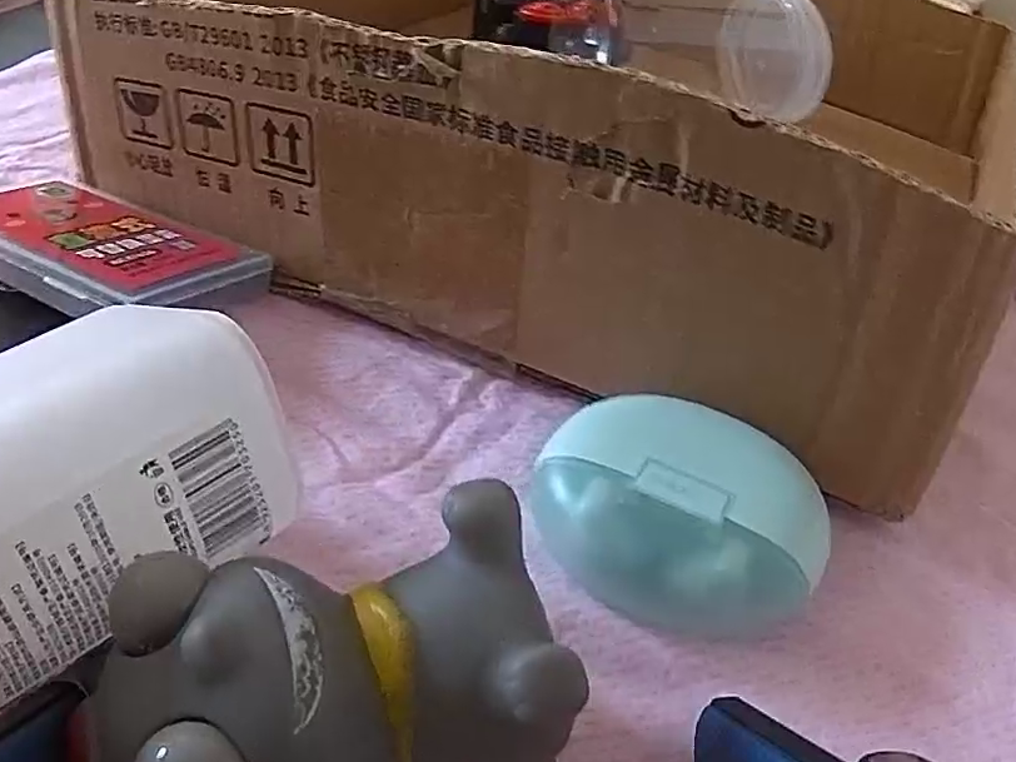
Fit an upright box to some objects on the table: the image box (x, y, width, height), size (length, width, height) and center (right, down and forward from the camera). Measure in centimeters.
light blue soap box: [531, 395, 300, 242]; [5.6, 4.0, 2.1]; [3.3, 2.7, 17.5] cm

